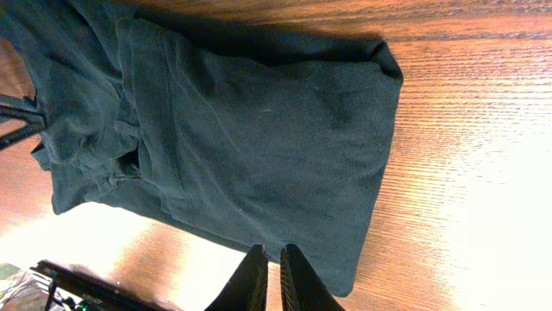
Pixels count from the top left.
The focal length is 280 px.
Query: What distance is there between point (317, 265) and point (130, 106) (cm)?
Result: 19.2
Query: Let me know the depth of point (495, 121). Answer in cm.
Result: 13.7
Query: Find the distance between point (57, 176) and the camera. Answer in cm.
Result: 31.4
